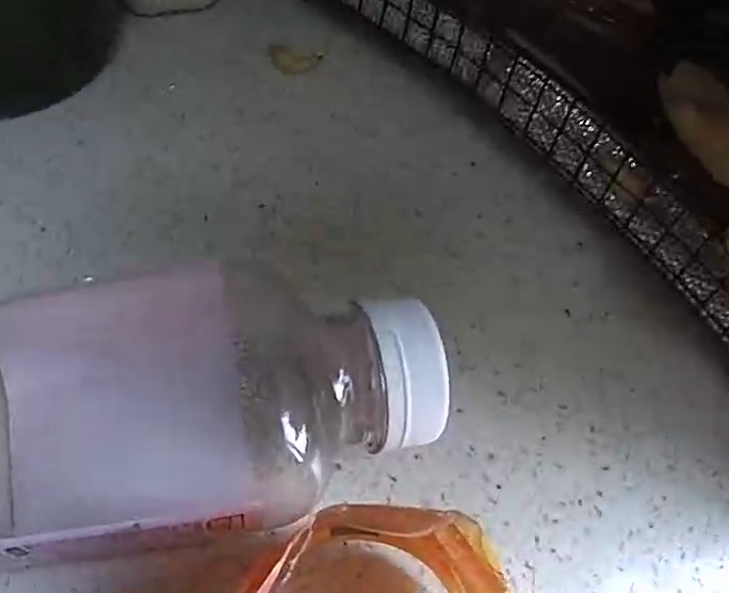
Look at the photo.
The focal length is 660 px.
Give me the difference in range between the surface at (210,2) and the surface at (189,117), the first being farther. Report lengths in millimetres.
Answer: 37
Depth ordering question: the surface at (548,271) in front of the surface at (62,362) relative to the camera?
Answer: No.
I'm trying to figure out if the surface at (664,551) or the surface at (426,90) is closer to the camera. Which?
Answer: surface at (664,551)
Tell me how far into the scene the surface at (375,287) sits, measured from the camera. Report lengths in millimetres.
Answer: 209
